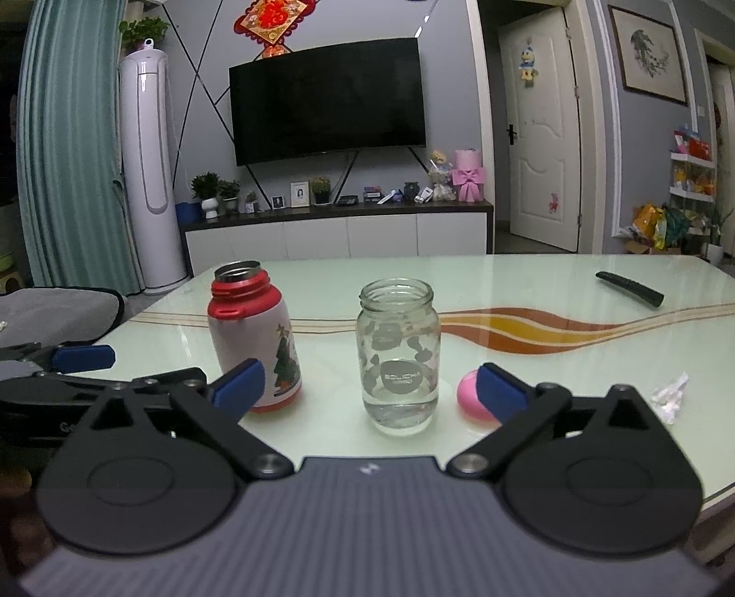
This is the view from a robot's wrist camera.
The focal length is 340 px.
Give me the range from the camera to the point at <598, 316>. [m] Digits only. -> 0.42
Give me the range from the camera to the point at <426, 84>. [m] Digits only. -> 1.74
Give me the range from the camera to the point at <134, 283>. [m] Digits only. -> 2.02
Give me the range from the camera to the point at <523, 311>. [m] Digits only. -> 0.47
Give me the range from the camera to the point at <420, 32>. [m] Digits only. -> 1.62
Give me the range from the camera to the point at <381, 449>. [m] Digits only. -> 0.26
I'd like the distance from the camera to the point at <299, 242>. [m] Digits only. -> 1.87
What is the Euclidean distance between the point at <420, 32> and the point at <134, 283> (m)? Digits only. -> 2.51
